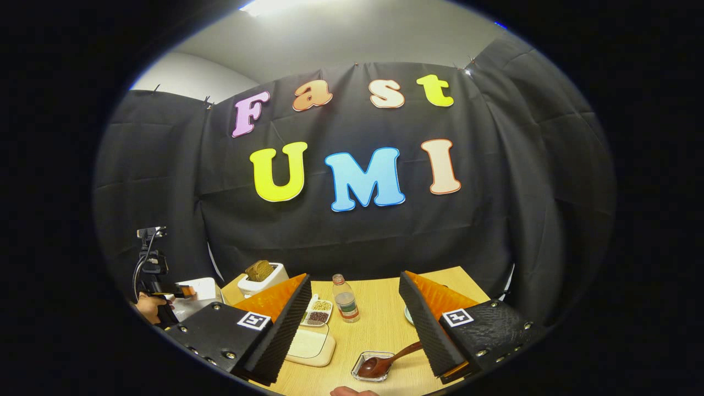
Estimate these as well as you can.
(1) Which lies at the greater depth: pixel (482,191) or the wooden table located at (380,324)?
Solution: Pixel (482,191), by depth.
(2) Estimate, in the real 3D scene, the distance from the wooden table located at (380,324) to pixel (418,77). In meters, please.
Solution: About 1.439 m, straight-line.
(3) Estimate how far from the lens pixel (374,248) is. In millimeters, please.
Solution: It's roughly 837 mm from the lens.
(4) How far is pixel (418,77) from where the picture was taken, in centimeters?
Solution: Somewhere near 82.2 cm.
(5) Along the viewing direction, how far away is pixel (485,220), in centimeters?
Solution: About 76.6 cm from the camera.
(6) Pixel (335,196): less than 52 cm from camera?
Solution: no
